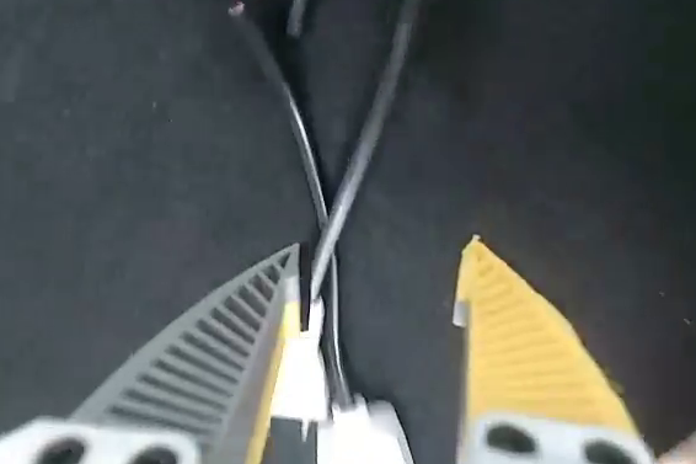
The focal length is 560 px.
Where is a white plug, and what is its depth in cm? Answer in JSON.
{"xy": [362, 441], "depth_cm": 19.4}
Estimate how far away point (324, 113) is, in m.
0.155
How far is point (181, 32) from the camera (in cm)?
14.6
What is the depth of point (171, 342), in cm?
9.5
